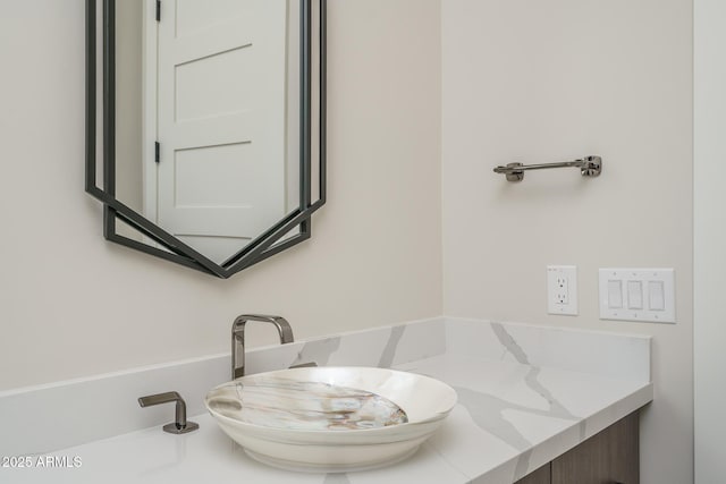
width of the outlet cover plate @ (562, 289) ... 0.2 feet
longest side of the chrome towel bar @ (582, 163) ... 0.8 feet
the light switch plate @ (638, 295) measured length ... 0.5 feet
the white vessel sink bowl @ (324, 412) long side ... 1.3 feet
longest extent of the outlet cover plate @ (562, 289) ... 0.4 feet
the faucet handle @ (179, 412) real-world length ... 0.3 feet
